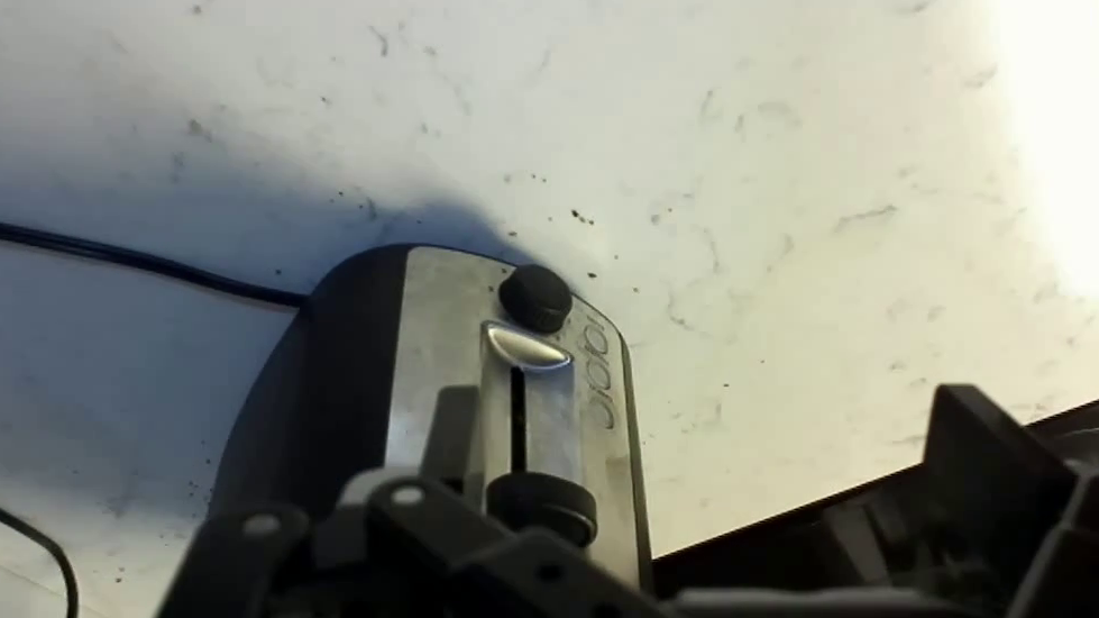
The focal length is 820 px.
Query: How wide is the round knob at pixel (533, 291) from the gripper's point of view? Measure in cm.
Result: 2.7 cm
